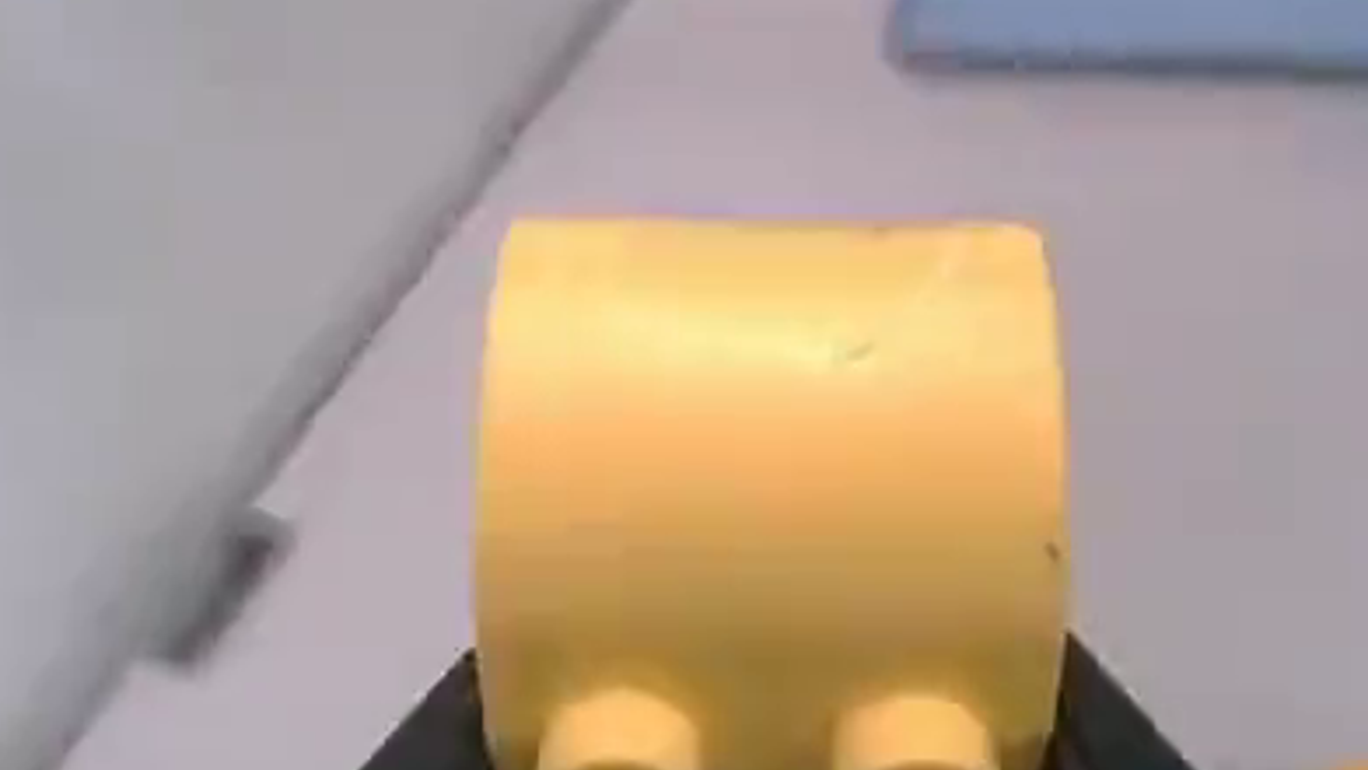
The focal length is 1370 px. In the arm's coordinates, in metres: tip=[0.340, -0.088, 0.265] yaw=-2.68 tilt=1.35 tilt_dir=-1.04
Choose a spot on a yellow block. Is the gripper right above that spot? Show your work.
Yellow block: pixel (778, 547)
Spot straight below the gripper: (771, 708)
Offset right in the picture ≈ 0.008 m
Offset up in the picture ≈ -0.006 m (as if seen from straight overhead; perspective puts the point's pixel above the landing spot)
Picture right, in the arm's axes = (cos(yaw), sin(yaw)) = (cos(-2.68), sin(-2.68)) = (-0.895, -0.445)
Picture up, in the arm's axes = (-sin(yaw), cos(yaw)) = (0.445, -0.895)
Move = offset right × picture right + offset up × picture up = 0.008 × (-0.895, -0.445) + (-0.006) × (0.445, -0.895) = (-0.010, 0.002) m
New position = tip + move = (0.340, -0.088) + (-0.010, 0.002) = (0.330, -0.086) m
Distance to move = √((-0.010)² + 0.002²) = 0.010 m
Lined up (within 0.02 m)? 0.010 < 0.02, so yes
